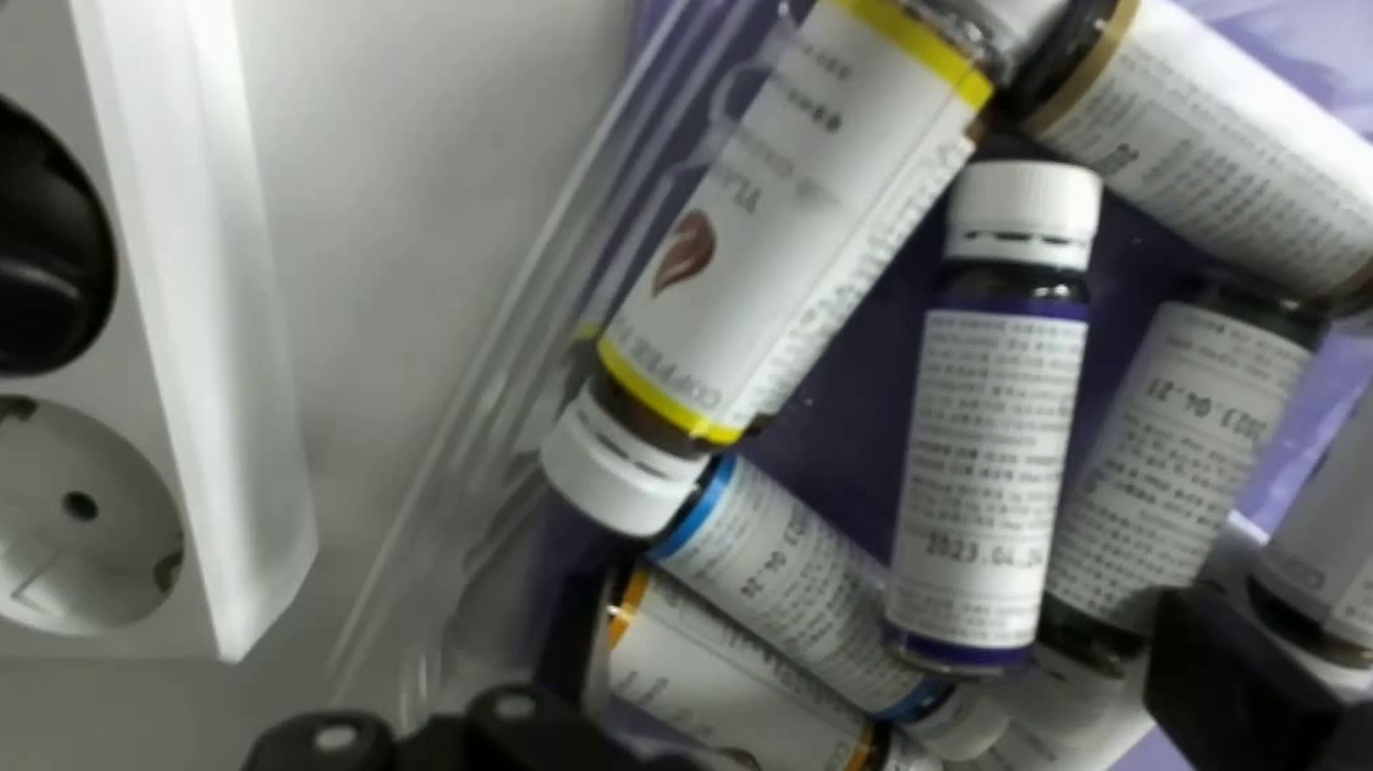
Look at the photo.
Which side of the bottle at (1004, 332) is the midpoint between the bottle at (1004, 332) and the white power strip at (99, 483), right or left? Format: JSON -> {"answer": "left"}
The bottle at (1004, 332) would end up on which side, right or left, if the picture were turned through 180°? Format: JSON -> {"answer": "left"}
